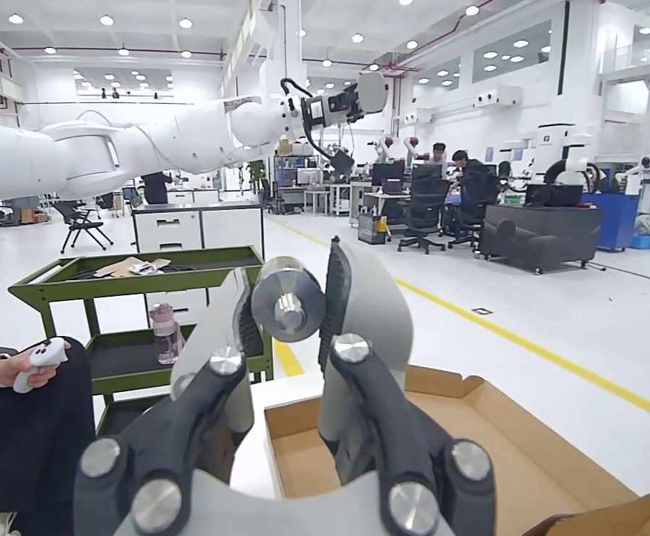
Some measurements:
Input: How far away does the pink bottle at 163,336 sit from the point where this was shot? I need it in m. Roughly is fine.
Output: 1.2m
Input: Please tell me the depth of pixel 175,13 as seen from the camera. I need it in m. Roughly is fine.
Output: 5.3m
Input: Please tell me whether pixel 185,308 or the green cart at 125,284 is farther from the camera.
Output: pixel 185,308
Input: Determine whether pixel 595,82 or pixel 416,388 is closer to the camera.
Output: pixel 416,388
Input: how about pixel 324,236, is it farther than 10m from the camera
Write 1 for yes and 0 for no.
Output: 0
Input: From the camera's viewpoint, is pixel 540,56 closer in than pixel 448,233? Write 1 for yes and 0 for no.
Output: 0
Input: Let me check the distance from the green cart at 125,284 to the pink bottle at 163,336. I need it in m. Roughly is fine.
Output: 0.3m
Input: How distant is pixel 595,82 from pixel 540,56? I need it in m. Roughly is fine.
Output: 1.1m
